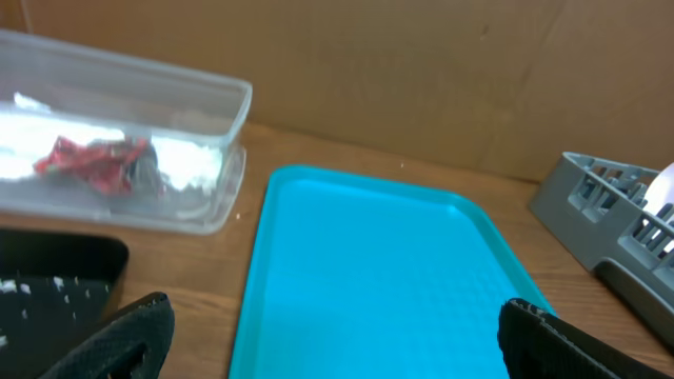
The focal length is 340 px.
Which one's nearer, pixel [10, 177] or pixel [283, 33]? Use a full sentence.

Out of pixel [10, 177] and pixel [283, 33], closest to the camera is pixel [10, 177].

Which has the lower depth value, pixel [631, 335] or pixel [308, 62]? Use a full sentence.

In this photo, of pixel [631, 335] and pixel [308, 62], the one closer to the camera is pixel [631, 335].

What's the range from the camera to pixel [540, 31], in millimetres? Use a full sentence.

The photo places pixel [540, 31] at a depth of 525 mm.

